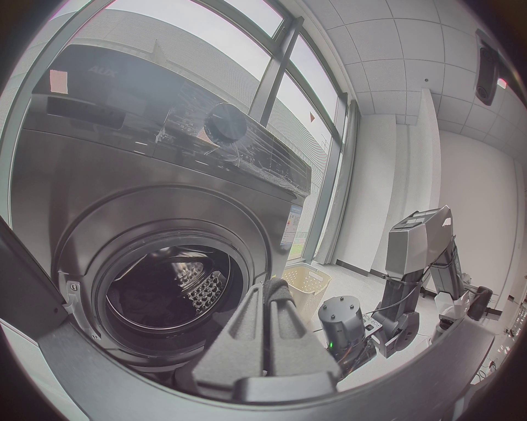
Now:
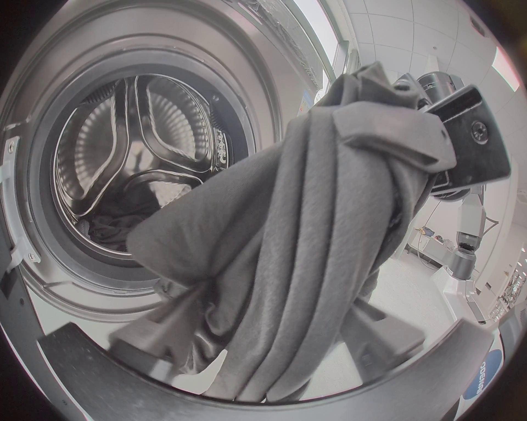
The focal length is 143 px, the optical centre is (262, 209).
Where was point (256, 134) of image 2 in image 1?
[247, 260]
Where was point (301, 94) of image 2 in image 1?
[288, 212]
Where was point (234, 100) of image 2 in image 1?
[227, 249]
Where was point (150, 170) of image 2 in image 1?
[169, 255]
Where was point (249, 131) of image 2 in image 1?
[241, 261]
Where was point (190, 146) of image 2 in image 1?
hidden
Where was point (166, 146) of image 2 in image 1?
hidden
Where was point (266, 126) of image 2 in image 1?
[256, 251]
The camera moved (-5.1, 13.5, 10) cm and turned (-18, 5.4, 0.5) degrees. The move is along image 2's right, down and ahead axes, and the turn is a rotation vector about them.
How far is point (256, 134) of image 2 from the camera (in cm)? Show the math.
Match in image 1: (247, 260)
Lens distortion: too large to triangulate
Estimated depth ~ 21.6 cm
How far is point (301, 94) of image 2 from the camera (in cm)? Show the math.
Match in image 1: (288, 212)
Lens distortion: too large to triangulate
Estimated depth ~ 23.9 cm
